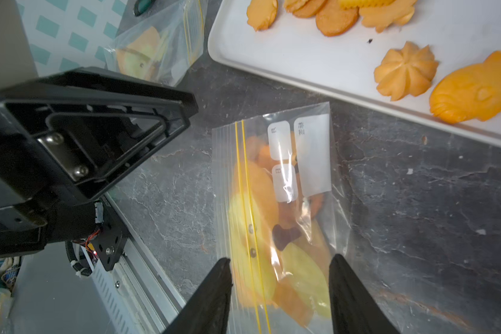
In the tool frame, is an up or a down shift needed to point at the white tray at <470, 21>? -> up
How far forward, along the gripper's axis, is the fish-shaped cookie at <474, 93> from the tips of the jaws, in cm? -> approximately 7.3 cm
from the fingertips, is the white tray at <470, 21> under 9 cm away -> nope
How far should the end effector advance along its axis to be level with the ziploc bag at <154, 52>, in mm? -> approximately 331 mm
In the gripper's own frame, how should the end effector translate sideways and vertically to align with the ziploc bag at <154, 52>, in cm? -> left by 22.1 cm, up by 8.7 cm
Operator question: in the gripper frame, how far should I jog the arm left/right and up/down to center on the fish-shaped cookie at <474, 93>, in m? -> right by 0.127 m, up by 0.065 m
